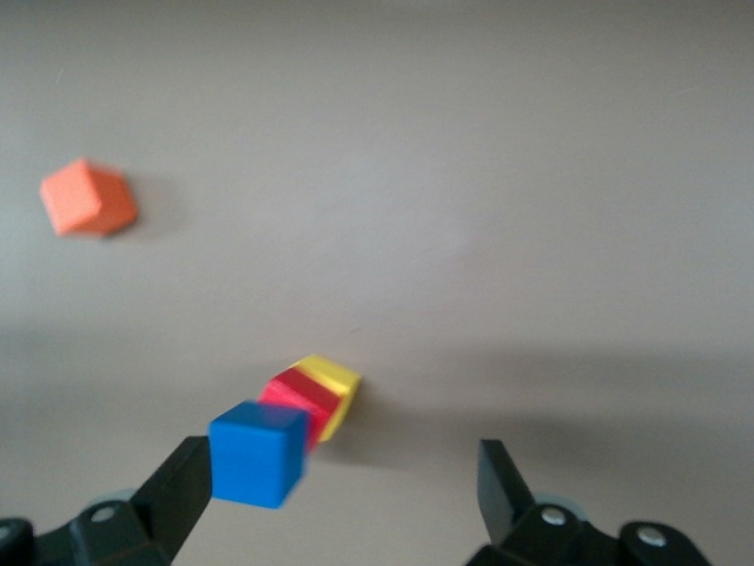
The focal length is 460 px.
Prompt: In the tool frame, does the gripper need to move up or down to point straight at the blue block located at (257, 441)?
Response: down

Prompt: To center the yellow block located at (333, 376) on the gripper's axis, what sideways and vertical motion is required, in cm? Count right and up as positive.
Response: (-2.5, -4.1)

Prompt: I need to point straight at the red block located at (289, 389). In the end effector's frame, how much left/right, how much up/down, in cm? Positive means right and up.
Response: (-5.1, -3.1)

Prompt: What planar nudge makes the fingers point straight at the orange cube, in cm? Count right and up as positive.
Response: (-24.0, 10.6)

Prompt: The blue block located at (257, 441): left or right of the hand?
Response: left

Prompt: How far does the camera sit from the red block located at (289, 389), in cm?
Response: 31.8

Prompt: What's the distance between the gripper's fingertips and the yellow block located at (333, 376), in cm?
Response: 21.6

